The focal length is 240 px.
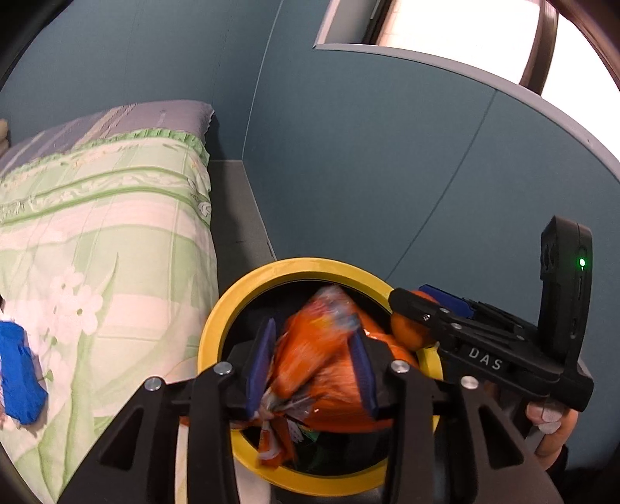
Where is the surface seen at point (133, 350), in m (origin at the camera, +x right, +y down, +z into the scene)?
(-0.179, 0.088, 0.180)

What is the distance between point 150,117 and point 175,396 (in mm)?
1192

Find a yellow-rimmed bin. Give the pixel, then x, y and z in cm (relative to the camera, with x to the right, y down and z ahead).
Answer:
(217,330), at (-8.6, 6.2, 20.4)

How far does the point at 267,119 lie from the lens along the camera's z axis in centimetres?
105.1

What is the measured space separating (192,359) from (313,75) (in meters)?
0.835

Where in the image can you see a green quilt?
[97,232]

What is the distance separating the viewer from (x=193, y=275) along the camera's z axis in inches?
11.77

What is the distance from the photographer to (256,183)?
1.273 meters

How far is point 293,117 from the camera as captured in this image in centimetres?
77.3

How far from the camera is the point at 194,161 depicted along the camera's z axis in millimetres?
510

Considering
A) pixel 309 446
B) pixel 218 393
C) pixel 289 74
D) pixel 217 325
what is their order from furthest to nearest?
pixel 289 74 > pixel 309 446 > pixel 217 325 > pixel 218 393

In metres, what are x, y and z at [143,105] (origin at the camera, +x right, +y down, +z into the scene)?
(-0.988, -0.936, 0.909)

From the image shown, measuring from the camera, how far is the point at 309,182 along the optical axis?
705 millimetres

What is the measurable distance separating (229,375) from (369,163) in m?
0.479

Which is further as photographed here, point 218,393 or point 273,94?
point 273,94

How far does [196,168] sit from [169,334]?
0.436 meters

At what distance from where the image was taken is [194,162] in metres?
0.503

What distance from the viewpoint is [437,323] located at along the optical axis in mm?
133

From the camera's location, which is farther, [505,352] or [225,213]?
[225,213]
